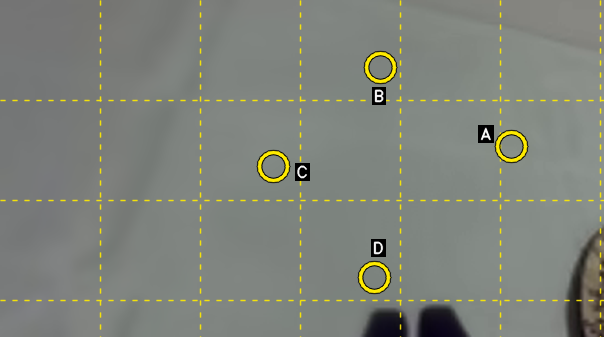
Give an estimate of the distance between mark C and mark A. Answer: 186 mm.
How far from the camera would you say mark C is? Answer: 445 mm.
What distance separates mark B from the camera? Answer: 572 mm.
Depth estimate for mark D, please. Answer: 386 mm.
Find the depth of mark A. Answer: 514 mm.
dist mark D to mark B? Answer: 235 mm.
